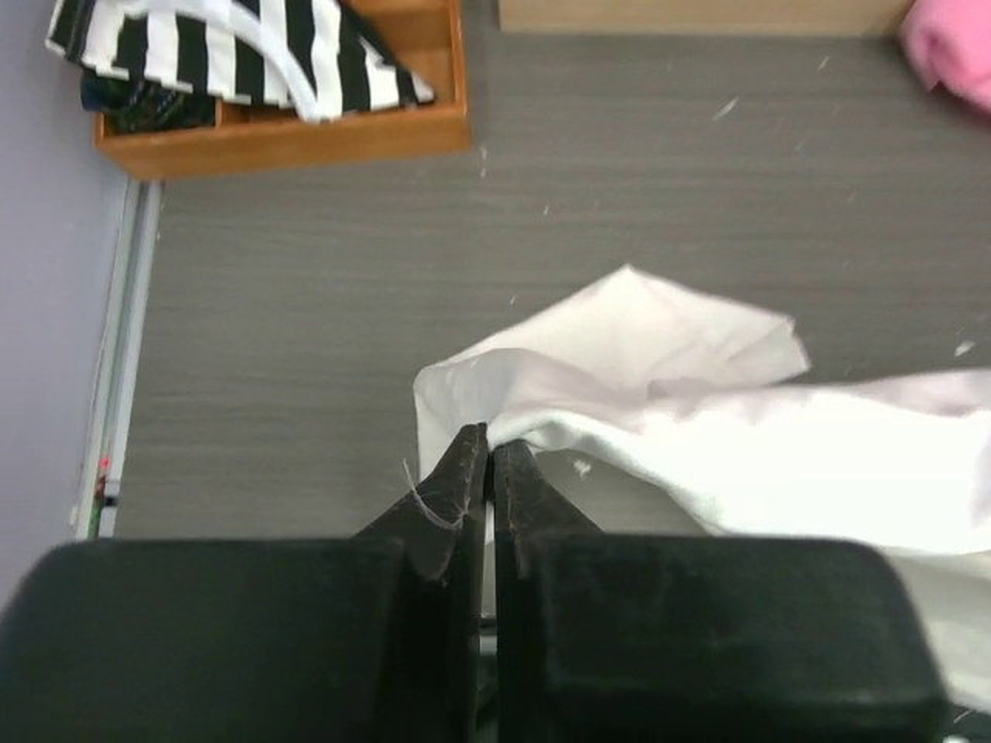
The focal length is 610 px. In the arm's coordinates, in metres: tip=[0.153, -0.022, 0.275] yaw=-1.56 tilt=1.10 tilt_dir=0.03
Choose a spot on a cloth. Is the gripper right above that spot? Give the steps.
Cloth: pixel (312, 58)
Spot straight below the gripper: (502, 485)
Gap right in the picture ≈ -0.128 m
Gap up in the picture ≈ 0.277 m
Picture right, in the arm's axes = (cos(yaw), sin(yaw)) = (cos(-1.56), sin(-1.56)) = (0.011, -1.000)
Picture up, in the arm's axes = (-sin(yaw), cos(yaw)) = (1.000, 0.011)
Move = gap right × picture right + gap up × picture up = -0.128 × (0.011, -1.000) + 0.277 × (1.000, 0.011) = (0.276, 0.131) m
Target = tip + move = (0.153, -0.022) + (0.276, 0.131) = (0.429, 0.109) m
Distance to move = √(0.276² + 0.131²) = 0.306 m
Lined up (within 0.02 m)? 0.306 ≥ 0.02, so no
